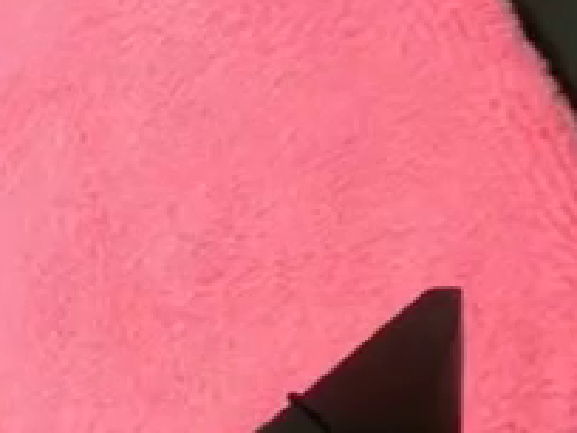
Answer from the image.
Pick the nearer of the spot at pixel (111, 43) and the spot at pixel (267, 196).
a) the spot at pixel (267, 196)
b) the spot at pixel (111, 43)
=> a)
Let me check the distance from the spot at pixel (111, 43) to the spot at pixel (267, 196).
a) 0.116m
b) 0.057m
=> b)
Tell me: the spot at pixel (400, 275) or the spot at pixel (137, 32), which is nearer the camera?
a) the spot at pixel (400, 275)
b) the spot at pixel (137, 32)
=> a)
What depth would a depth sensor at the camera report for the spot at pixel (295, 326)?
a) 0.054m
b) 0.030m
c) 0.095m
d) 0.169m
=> d)
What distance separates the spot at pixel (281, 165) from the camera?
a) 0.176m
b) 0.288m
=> a)
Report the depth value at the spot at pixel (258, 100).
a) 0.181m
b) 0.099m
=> a)
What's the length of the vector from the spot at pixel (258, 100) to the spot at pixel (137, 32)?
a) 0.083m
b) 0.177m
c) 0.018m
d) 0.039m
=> d)
